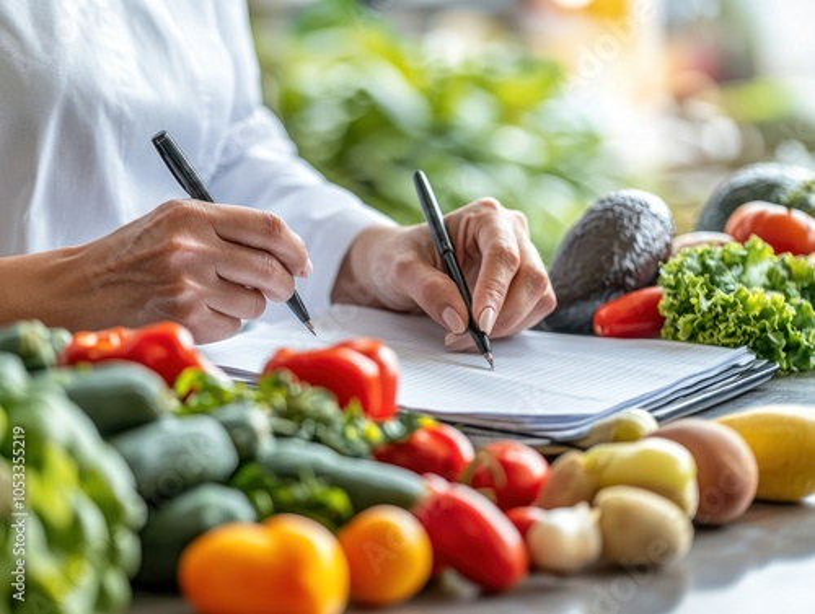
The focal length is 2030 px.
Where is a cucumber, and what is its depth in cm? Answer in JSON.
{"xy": [344, 474], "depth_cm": 77.1}
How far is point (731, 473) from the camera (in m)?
0.831
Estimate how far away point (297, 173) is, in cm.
136.5
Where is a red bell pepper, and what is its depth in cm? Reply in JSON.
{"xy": [140, 349], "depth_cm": 83.9}
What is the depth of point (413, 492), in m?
0.775
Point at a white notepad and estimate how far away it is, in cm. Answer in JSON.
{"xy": [519, 375], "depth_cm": 102.9}
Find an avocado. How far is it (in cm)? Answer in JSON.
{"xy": [608, 256], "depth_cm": 119.7}
